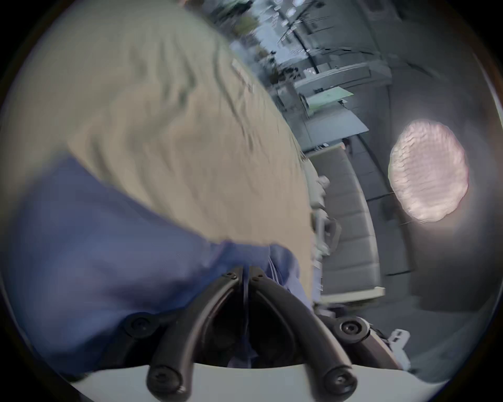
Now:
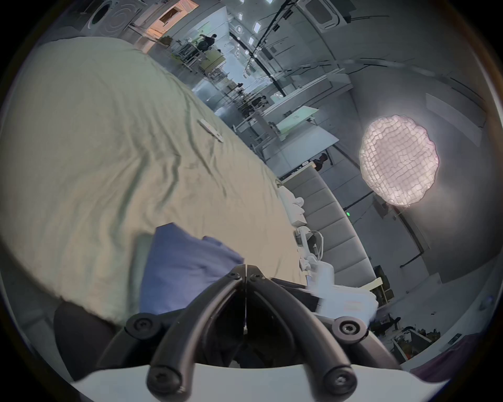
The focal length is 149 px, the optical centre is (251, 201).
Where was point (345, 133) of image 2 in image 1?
[375, 126]
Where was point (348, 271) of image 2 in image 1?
[354, 271]
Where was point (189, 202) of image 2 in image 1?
[197, 143]
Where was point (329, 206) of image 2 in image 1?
[351, 195]
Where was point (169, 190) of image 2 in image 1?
[168, 118]
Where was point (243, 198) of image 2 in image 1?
[270, 160]
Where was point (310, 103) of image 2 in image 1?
[344, 86]
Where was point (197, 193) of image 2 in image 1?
[214, 134]
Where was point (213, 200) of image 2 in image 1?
[234, 151]
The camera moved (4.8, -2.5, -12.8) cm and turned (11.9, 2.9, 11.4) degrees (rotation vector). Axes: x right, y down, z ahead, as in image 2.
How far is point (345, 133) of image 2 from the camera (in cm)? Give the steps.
In image 1: (375, 126)
Lens distortion: too large to triangulate
Depth ≈ 601.0 cm
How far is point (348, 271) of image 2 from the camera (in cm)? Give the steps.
In image 1: (354, 271)
Lens distortion: too large to triangulate
Depth ≈ 72.7 cm
